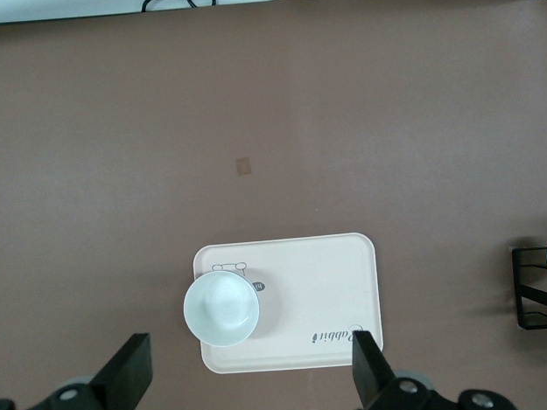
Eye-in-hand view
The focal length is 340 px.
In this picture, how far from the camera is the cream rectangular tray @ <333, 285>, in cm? 56.8
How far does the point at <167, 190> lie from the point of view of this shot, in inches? 23.3
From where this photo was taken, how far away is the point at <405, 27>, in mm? 569
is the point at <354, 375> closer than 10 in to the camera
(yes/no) yes
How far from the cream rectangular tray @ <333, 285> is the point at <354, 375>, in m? 0.436
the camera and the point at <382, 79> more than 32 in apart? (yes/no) no
